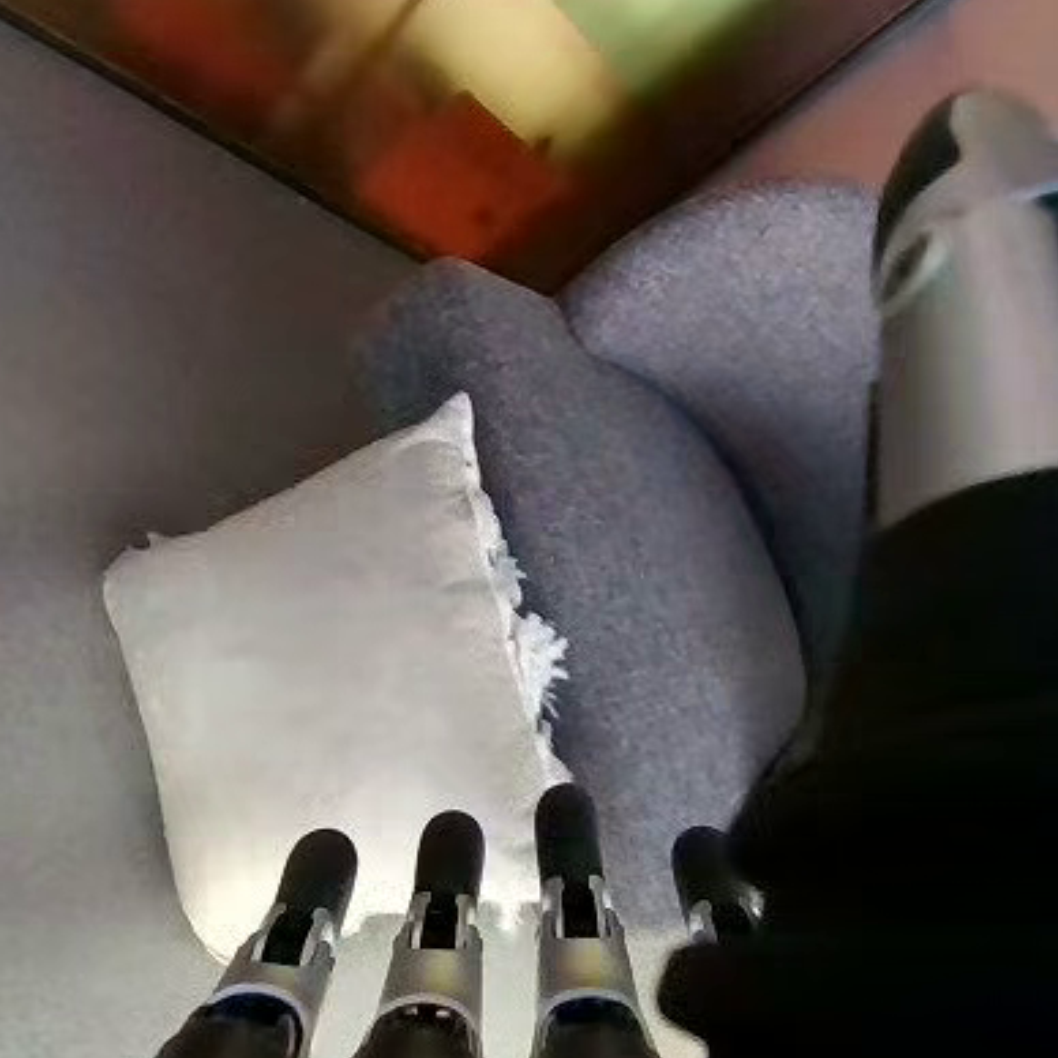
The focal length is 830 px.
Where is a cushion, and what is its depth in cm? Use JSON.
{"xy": [339, 666], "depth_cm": 62.0}
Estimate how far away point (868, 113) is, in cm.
130.9
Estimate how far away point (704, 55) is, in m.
1.274
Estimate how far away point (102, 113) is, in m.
1.022
